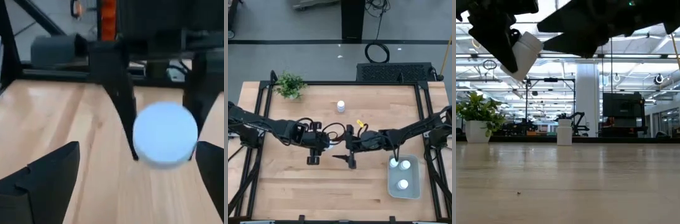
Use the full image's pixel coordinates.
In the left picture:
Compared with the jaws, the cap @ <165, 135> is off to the right.
